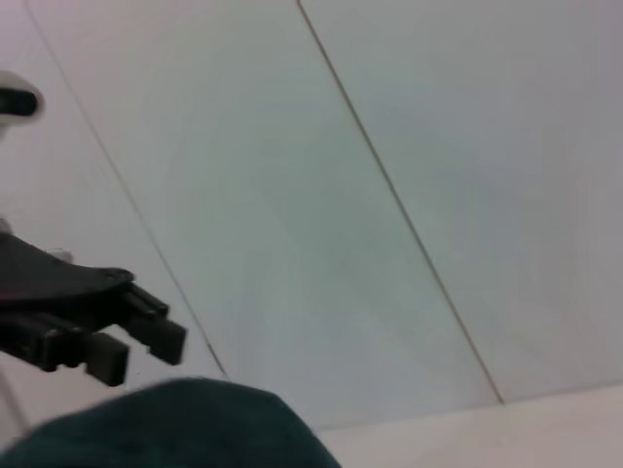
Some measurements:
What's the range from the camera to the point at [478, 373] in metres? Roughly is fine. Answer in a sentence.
It's about 0.56 m away.
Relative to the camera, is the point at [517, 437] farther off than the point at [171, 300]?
no
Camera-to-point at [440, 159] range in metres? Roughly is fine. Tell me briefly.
Close to 0.51 m.
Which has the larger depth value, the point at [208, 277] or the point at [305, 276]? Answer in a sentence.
The point at [208, 277] is more distant.
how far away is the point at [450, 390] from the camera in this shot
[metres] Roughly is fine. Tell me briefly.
About 0.59 m.
